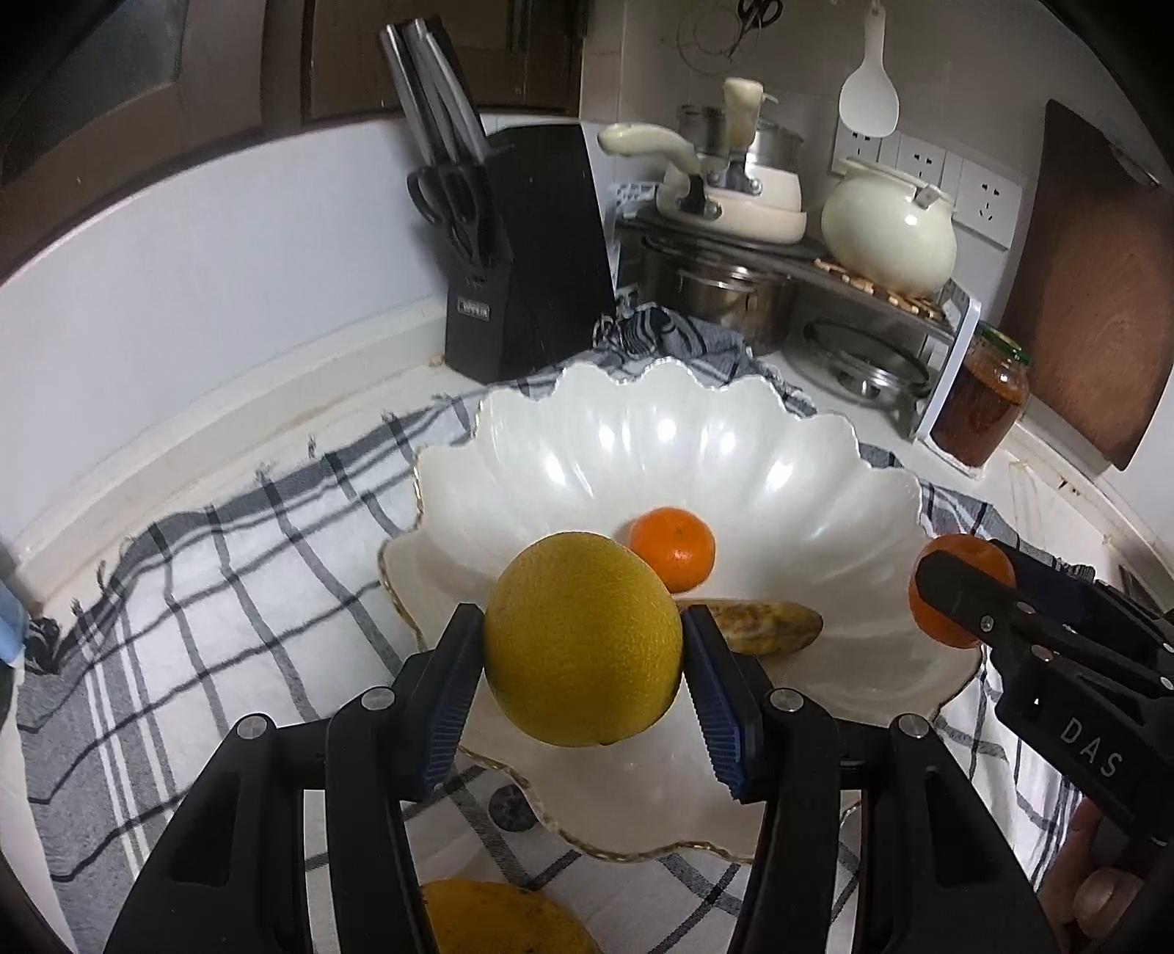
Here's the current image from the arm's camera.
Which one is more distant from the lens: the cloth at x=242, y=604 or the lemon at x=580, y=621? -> cloth
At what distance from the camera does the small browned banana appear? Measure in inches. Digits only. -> 8
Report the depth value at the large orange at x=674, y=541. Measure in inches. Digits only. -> 9
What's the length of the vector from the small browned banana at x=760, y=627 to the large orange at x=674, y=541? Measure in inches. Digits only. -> 2
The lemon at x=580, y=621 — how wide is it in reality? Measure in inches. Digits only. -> 2
